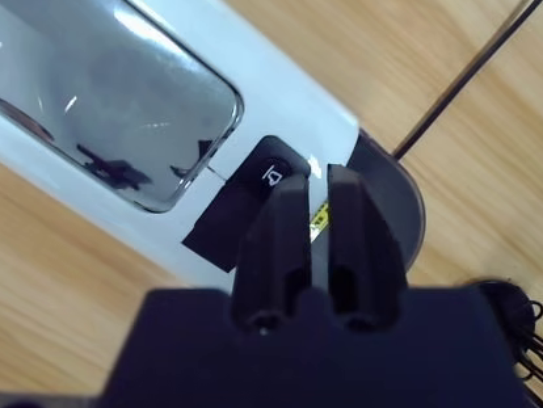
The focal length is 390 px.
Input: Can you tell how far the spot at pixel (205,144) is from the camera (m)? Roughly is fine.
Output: Approximately 0.13 m.
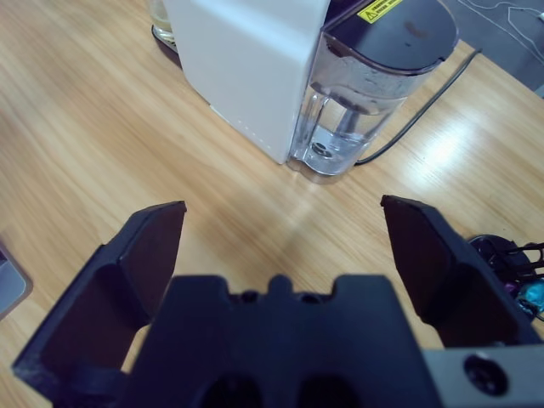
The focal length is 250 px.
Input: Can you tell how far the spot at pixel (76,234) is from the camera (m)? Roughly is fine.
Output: Approximately 0.26 m.
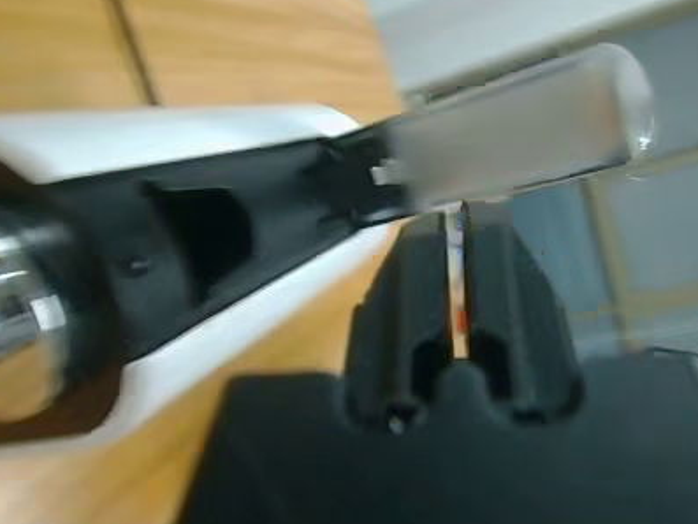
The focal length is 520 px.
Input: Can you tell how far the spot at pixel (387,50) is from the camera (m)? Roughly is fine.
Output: Approximately 2.19 m.
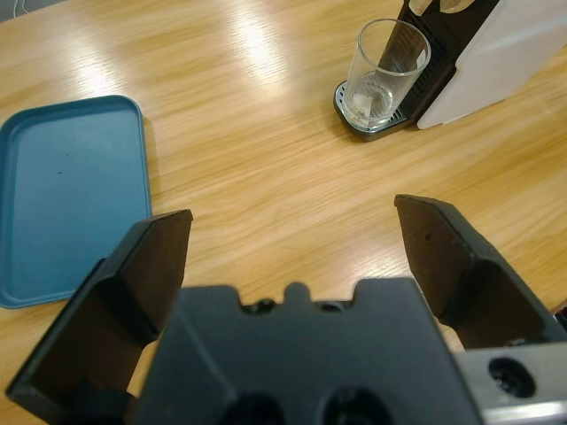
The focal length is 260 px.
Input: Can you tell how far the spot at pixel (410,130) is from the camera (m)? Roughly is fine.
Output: Approximately 0.36 m.
